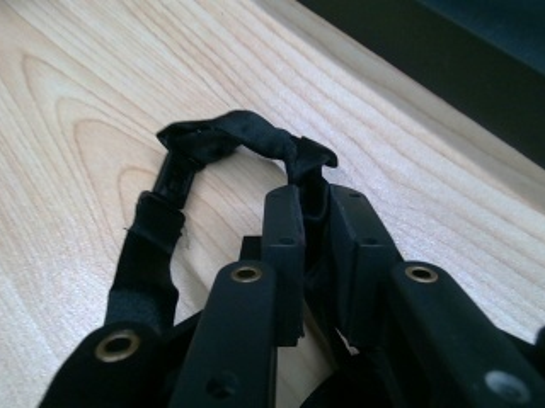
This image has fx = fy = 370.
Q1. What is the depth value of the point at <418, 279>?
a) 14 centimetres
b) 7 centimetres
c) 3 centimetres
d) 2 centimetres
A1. b) 7 centimetres

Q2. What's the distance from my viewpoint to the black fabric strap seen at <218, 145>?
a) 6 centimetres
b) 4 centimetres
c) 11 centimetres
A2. c) 11 centimetres

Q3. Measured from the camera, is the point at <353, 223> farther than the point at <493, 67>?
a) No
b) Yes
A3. a) No

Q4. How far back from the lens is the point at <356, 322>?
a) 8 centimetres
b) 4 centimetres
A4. a) 8 centimetres

